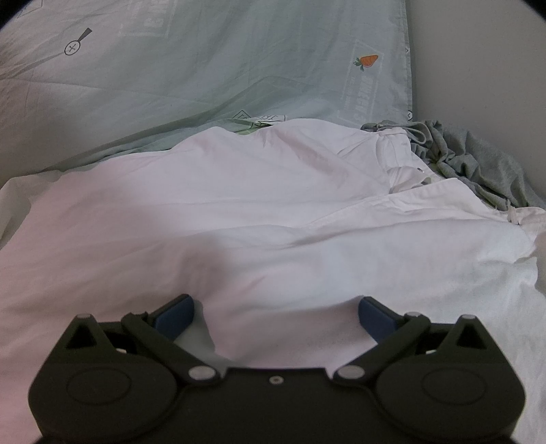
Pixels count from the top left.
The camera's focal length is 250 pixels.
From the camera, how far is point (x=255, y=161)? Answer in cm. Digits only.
28.6

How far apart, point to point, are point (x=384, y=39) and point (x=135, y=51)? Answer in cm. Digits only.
55.0

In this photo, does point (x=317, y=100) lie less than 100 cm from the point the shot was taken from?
yes

